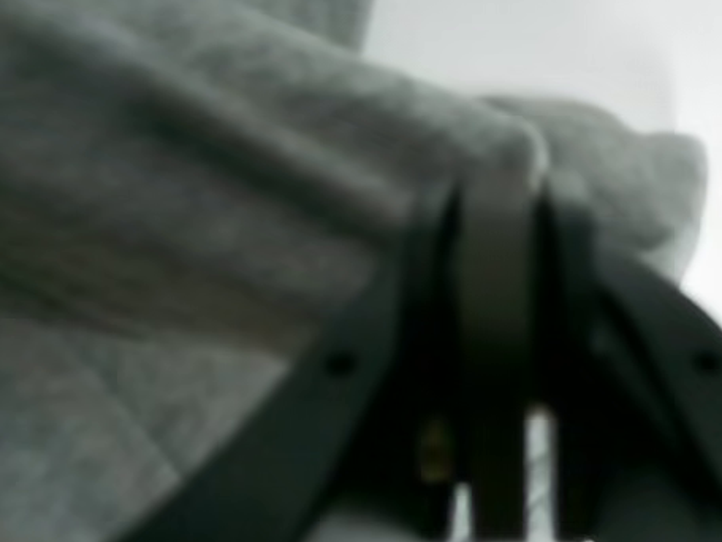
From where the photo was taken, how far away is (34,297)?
153mm

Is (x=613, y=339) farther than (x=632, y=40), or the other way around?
(x=632, y=40)

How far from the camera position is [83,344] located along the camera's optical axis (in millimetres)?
157

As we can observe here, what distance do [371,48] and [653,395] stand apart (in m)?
0.126

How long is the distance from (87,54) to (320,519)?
9.9 cm

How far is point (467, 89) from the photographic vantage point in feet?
0.641

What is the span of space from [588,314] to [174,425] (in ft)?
0.296

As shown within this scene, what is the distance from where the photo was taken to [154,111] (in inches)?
5.73

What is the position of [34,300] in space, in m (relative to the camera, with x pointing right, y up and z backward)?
(-0.052, -0.005, -0.154)

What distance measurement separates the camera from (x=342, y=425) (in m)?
0.078

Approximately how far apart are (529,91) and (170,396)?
0.338ft

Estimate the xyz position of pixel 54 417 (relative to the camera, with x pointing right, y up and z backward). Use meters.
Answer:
(-0.050, -0.025, -0.157)

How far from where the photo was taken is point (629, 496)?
88mm

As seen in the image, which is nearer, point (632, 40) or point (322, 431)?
point (322, 431)

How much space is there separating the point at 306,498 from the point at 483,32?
147mm

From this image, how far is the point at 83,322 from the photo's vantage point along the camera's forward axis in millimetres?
156

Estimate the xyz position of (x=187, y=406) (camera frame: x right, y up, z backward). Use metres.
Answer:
(-0.029, -0.024, -0.161)

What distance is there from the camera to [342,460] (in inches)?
2.92

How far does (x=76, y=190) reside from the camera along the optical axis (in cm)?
14.5
